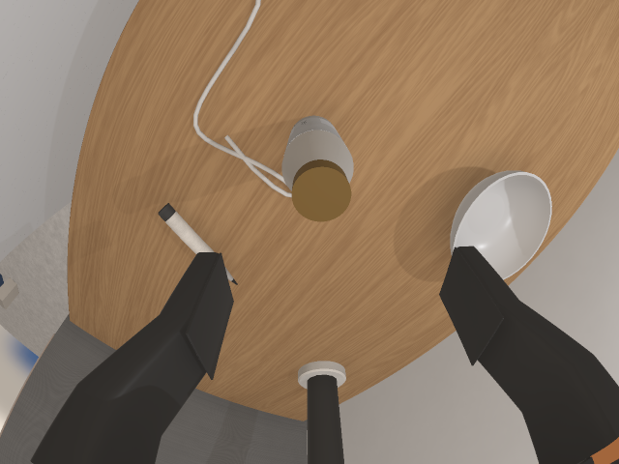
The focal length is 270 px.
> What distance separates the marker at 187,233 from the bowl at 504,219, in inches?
approximately 15.7 in
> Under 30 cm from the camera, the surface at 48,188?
no
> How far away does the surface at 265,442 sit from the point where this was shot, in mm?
approximately 513 mm
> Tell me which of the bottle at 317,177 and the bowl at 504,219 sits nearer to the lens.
the bottle
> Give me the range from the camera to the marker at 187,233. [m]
approximately 0.292 m
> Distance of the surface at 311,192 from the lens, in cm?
approximately 13.5 cm
